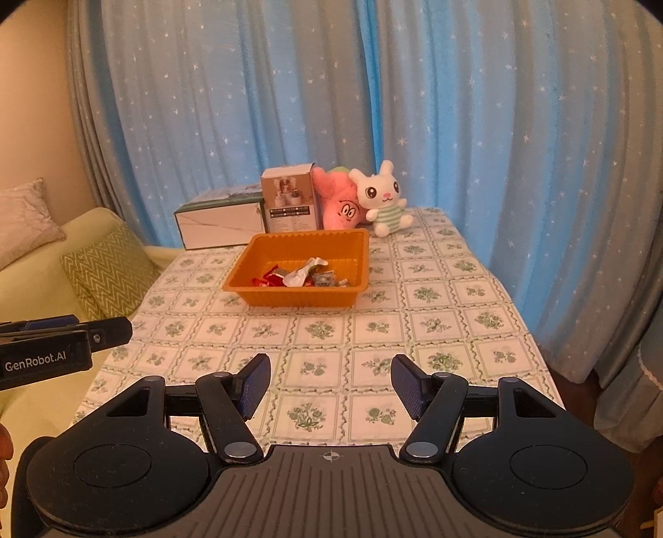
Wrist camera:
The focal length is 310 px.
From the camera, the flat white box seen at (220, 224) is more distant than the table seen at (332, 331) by 289 millimeters.
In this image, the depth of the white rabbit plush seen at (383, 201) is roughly 763 millimeters.
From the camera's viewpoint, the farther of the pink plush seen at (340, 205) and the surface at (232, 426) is the pink plush seen at (340, 205).
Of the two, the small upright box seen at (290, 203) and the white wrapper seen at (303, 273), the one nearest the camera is the white wrapper.
